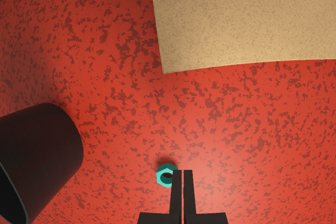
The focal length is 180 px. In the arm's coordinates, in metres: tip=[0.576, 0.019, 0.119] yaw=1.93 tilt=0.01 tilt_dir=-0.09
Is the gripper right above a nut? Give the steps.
Nut: pixel (162, 178)
Where the gripper would land: (183, 147)
Offset right in the picture ≈ -0.020 m
Offset up in the picture ≈ -0.030 m
Picture right, in the arm's axes = (cos(yaw), sin(yaw)) = (cos(1.93), sin(1.93)) = (-0.352, 0.936)
Picture up, in the arm's axes = (-sin(yaw), cos(yaw)) = (-0.936, -0.352)
Move = offset right × picture right + offset up × picture up = -0.020 × (-0.352, 0.936) + (-0.030) × (-0.936, -0.352) = (0.035, -0.008) m
Target = tip + move = (0.576, 0.019) + (0.035, -0.008) = (0.611, 0.011) m
Length of the move = √(0.035² + (-0.008)²) = 0.036 m
Lined up (within 0.02 m)? 0.036 ≥ 0.02, so no
